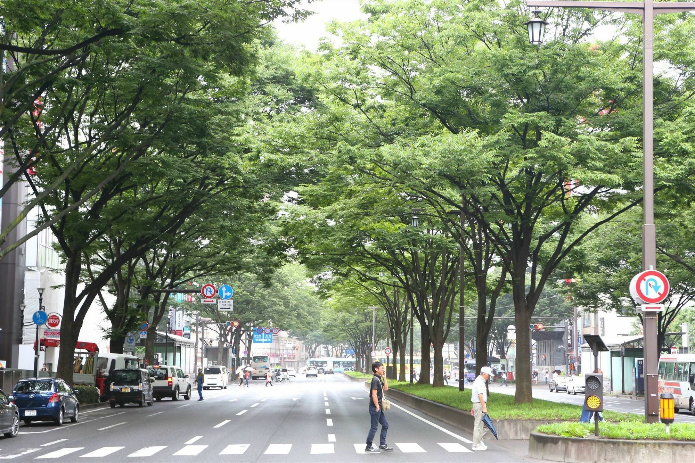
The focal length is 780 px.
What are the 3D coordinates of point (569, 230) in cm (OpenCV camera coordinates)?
(741, -3, 2588)

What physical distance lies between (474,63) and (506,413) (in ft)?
29.0

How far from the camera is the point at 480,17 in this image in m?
19.4

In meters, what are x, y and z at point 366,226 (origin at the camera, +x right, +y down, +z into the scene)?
(0.75, -0.20, 30.08)

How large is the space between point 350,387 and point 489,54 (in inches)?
1856

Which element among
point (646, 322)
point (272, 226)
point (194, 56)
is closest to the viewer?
point (646, 322)

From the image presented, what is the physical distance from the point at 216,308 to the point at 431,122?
178ft

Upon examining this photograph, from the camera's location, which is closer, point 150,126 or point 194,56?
point 194,56

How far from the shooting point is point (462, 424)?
70.9 feet

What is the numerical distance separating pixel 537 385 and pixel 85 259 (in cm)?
5612

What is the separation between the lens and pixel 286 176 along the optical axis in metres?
26.8

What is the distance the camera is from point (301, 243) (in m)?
32.3

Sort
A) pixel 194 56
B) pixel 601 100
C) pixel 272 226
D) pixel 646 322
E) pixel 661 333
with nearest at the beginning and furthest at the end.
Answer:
1. pixel 646 322
2. pixel 194 56
3. pixel 601 100
4. pixel 272 226
5. pixel 661 333

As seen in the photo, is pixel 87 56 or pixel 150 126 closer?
pixel 87 56

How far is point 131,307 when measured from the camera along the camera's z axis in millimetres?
40375

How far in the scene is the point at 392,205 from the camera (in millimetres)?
26688

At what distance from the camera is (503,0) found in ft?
65.6

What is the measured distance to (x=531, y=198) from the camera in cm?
2080

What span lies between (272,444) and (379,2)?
12928 millimetres

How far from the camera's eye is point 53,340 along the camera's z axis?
43781mm

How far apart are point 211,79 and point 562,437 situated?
11795 millimetres

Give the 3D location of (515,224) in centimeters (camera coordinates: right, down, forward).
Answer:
(472, -20, 2184)

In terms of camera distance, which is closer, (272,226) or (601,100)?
(601,100)
